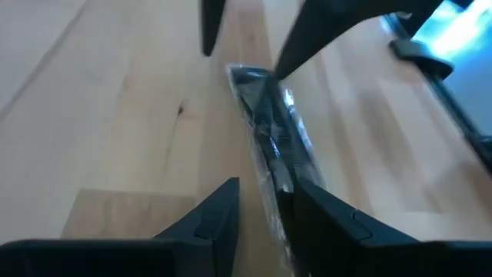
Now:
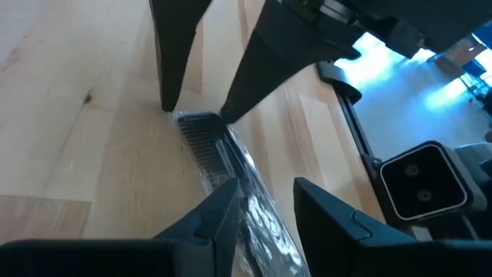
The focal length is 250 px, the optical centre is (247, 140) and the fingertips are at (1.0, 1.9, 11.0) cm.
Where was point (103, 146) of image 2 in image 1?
[197, 149]
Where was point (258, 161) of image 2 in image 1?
[343, 157]
